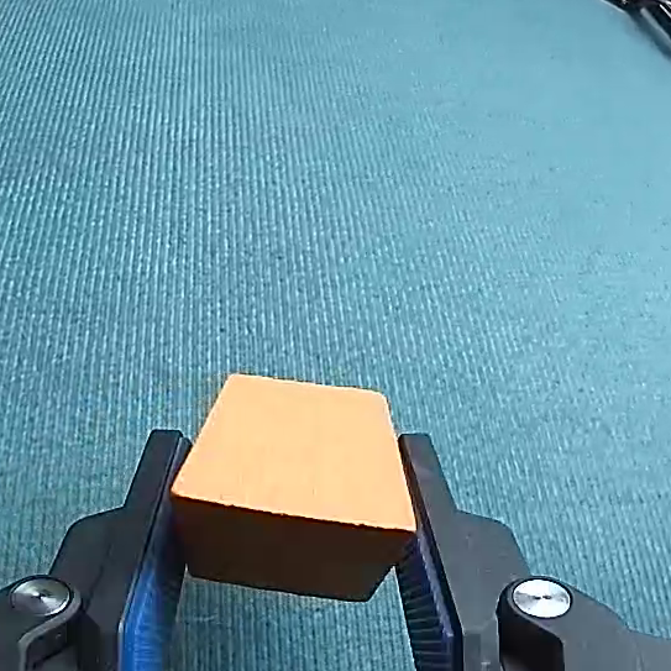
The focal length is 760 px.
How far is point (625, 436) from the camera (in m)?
0.181
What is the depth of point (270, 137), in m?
0.238
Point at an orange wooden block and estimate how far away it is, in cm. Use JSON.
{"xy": [293, 496], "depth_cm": 9.3}
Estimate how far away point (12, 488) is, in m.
0.145
